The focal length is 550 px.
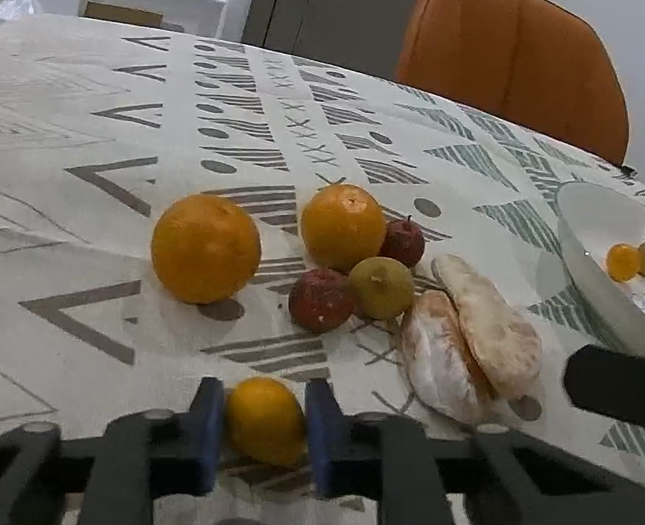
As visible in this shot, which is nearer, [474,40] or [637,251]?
[637,251]

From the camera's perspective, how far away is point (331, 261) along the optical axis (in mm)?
240

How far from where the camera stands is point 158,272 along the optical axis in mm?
190

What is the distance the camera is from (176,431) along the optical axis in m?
0.10

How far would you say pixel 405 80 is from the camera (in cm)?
68.8

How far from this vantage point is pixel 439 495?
0.234ft

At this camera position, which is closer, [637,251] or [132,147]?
[132,147]

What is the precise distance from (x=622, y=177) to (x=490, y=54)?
324mm

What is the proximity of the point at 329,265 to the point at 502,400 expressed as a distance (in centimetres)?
9.5

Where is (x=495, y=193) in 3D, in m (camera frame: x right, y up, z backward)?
(0.123, 0.048, -0.373)

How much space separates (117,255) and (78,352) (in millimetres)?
53

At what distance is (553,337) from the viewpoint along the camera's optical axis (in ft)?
0.86

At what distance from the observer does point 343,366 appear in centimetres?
20.2

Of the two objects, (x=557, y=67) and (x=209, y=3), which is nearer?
(x=557, y=67)

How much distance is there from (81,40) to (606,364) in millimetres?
434

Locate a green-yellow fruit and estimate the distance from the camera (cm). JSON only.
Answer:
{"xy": [381, 287], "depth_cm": 21.9}

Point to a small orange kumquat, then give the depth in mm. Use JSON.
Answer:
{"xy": [266, 422], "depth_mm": 134}

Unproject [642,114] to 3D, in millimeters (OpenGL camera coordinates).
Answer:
(796, 359, -1154)

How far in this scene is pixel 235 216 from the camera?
0.20m
